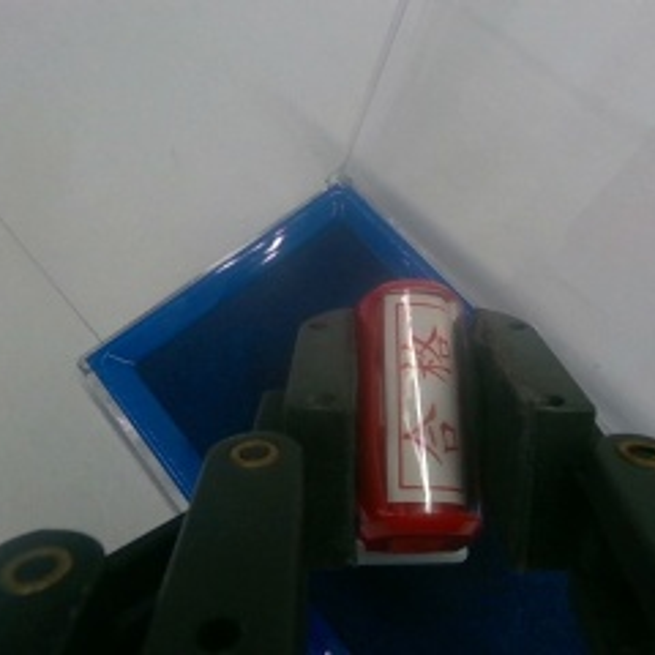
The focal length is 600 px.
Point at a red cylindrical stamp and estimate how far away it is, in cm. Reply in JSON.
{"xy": [418, 519], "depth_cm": 8.1}
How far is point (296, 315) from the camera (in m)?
0.151
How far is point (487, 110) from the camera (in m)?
0.199
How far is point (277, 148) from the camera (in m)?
0.191
